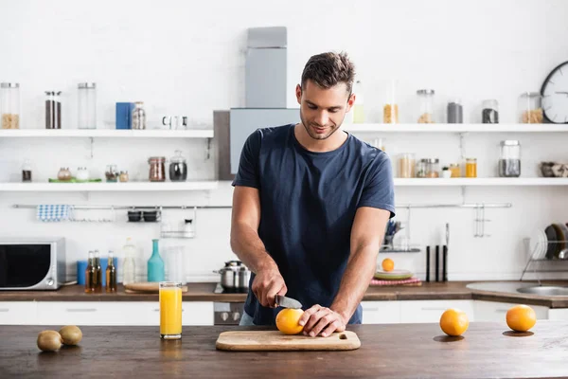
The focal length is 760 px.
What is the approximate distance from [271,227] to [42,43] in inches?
116

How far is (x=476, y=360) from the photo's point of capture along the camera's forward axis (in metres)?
2.12

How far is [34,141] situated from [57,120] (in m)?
0.30

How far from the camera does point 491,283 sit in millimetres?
4910

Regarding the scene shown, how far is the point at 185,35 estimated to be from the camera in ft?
16.5

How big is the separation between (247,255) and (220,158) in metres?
2.36

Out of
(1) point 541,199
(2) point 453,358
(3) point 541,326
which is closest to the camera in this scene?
(2) point 453,358

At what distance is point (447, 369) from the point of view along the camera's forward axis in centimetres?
201

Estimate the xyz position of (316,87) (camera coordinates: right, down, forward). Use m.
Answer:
(0.11, -0.34, 2.53)

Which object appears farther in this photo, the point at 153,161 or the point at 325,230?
the point at 153,161

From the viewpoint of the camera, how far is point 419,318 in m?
4.53

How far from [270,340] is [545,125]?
11.0 ft

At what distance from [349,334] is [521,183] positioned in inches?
118

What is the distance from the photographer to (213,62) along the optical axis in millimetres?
5047

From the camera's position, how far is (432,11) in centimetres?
516

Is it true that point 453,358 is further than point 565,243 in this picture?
No

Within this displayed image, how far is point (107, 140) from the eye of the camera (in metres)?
5.05

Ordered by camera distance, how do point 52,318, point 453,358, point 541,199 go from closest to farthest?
point 453,358 < point 52,318 < point 541,199

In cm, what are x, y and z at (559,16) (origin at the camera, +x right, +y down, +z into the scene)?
(189, -119, 521)

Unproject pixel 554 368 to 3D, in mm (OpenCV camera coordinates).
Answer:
(724, 478, 2035)

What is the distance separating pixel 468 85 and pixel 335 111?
9.42 ft

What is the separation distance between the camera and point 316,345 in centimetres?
221

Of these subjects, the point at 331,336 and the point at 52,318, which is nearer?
the point at 331,336
